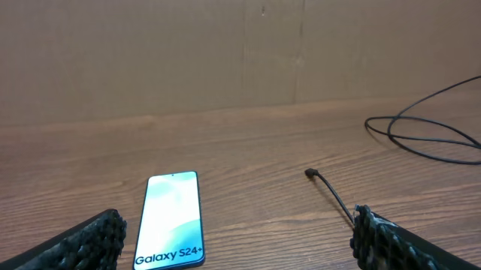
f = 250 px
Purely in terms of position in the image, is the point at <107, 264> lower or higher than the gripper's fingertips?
In the image, the point at <107, 264> appears lower than the gripper's fingertips.
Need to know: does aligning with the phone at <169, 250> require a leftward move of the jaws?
Yes.
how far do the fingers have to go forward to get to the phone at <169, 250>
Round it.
Still 11 cm.
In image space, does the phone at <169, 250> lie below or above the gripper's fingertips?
The phone at <169, 250> appears below the gripper's fingertips in the image.
